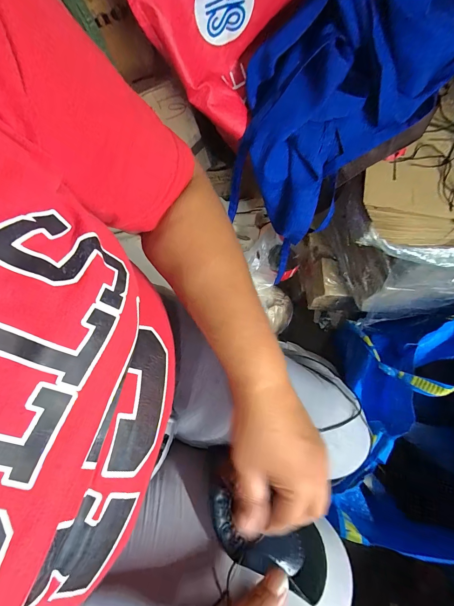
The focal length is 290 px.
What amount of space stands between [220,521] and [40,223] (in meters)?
0.292

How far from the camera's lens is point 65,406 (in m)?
0.142

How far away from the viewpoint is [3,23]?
0.372ft

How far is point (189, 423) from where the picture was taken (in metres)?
0.332

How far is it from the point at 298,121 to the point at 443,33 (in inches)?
6.60

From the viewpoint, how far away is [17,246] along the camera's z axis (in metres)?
0.136

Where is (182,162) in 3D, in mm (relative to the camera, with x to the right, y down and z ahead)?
(-40, -117, 245)

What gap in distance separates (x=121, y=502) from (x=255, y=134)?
403mm

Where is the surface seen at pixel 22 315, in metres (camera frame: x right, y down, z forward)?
(-0.100, 0.006, 0.132)

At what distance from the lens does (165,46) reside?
31.2 centimetres

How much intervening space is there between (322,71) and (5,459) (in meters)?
0.452

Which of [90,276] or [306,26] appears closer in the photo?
[90,276]

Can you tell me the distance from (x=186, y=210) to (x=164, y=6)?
21.6cm

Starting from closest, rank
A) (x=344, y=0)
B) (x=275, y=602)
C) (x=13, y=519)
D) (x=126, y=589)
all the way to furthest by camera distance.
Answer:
(x=13, y=519) < (x=275, y=602) < (x=126, y=589) < (x=344, y=0)

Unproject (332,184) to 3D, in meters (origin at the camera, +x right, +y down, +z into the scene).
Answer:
(0.148, -0.172, 0.450)

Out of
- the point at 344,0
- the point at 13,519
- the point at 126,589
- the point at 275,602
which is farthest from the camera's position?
the point at 344,0

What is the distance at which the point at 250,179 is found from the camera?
560mm

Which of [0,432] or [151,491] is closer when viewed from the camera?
[0,432]

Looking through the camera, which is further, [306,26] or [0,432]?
[306,26]

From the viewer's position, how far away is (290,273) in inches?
27.43

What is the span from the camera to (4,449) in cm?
12.4

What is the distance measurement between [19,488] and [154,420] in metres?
0.109

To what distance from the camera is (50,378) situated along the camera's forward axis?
0.138 meters
